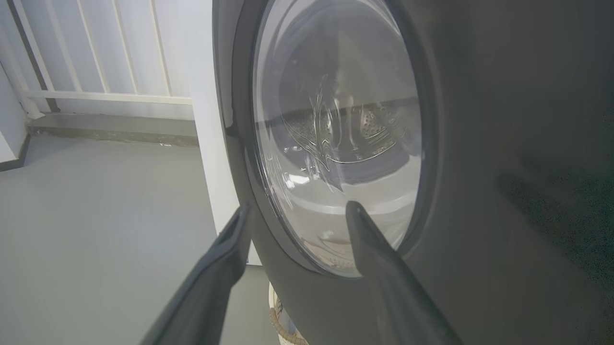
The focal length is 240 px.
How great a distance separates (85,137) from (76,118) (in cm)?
15.4

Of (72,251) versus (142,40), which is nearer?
(72,251)

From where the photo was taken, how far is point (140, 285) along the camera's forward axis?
1.856 ft

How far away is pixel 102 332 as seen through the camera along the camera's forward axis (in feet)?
1.539

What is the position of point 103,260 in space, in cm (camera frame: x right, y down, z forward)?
(-53.8, 24.9, 61.9)

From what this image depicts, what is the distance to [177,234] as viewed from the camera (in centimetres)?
71.9

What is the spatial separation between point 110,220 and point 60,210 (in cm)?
20.3

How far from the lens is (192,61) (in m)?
0.382

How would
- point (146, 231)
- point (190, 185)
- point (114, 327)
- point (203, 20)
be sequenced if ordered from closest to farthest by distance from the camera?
point (203, 20) < point (114, 327) < point (146, 231) < point (190, 185)

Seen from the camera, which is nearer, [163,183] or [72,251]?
[72,251]

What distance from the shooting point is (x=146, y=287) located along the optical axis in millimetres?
564

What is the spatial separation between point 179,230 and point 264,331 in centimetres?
41.3

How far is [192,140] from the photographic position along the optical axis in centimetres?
125.4

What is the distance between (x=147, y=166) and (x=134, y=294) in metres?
0.666

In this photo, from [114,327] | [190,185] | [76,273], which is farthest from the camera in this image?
[190,185]

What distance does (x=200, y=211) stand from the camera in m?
0.817

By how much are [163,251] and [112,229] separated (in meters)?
0.208

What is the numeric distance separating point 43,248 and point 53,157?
69.3cm

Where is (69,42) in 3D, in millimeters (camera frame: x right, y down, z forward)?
(-1124, -595, 1075)

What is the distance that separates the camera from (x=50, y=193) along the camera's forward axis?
84.4 cm

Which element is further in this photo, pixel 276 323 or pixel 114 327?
pixel 114 327

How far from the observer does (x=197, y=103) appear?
417 millimetres

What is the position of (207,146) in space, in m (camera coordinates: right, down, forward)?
(-0.187, -0.039, 0.459)
